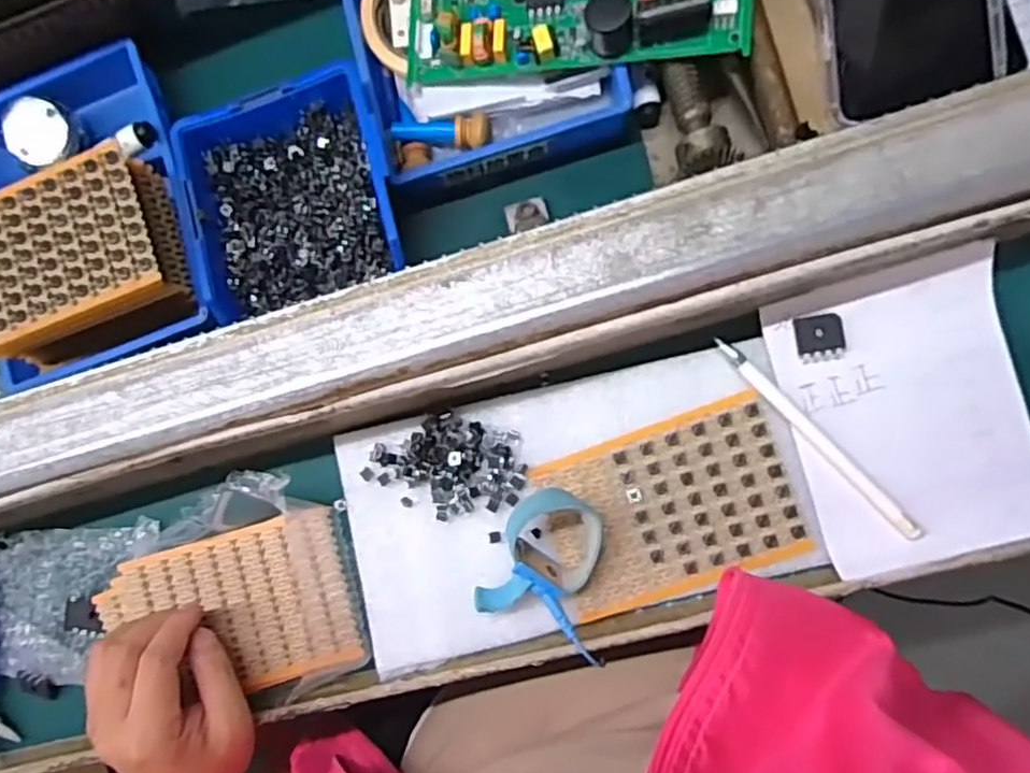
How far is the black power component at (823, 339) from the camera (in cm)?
34.7
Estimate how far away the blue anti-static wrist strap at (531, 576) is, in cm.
36.2
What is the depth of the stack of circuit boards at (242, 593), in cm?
40.4
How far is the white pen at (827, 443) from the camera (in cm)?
35.2
